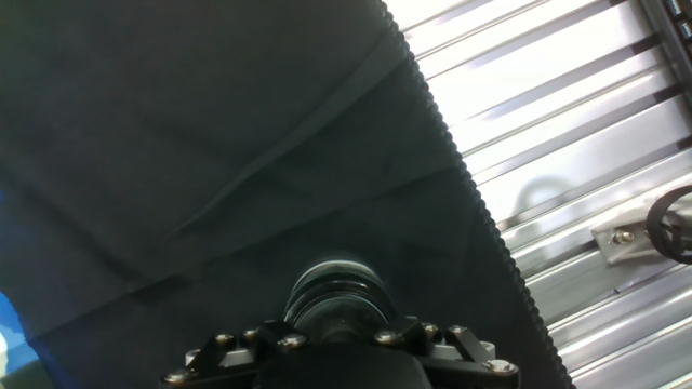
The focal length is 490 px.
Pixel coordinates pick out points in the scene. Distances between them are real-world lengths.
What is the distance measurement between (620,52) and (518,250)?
16.5 cm

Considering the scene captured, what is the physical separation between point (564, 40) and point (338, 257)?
23.1 cm

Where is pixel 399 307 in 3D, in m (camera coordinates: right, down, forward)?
(0.037, 0.086, 0.359)

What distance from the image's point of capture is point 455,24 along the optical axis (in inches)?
14.16

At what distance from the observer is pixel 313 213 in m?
0.356

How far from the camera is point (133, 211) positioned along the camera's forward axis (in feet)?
1.158

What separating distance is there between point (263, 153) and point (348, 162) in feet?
0.205

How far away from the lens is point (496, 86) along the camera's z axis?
1.185 ft

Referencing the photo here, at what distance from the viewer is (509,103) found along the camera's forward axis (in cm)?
36.2

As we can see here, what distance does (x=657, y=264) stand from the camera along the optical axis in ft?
1.201

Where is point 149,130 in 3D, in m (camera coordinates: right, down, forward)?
(-0.143, -0.043, 0.353)

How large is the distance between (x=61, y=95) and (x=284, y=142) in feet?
0.532

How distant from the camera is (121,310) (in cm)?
35.3

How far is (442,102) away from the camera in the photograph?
1.181 ft

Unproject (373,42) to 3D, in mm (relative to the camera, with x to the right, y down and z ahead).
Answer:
(18, -107, 355)

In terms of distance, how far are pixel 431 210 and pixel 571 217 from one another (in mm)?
104

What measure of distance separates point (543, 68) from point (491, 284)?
0.164m

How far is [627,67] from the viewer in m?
0.364
